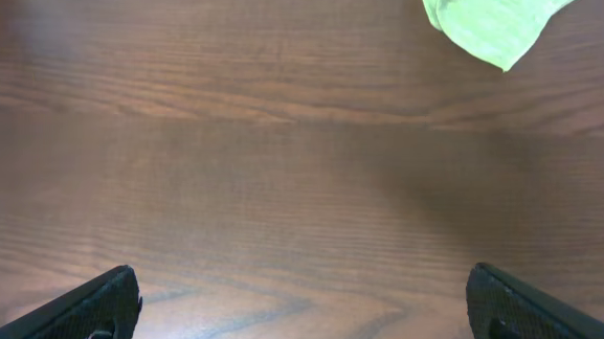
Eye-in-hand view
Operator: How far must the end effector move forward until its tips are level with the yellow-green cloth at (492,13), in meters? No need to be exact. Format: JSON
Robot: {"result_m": 0.32}
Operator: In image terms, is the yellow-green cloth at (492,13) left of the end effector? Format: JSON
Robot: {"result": false}
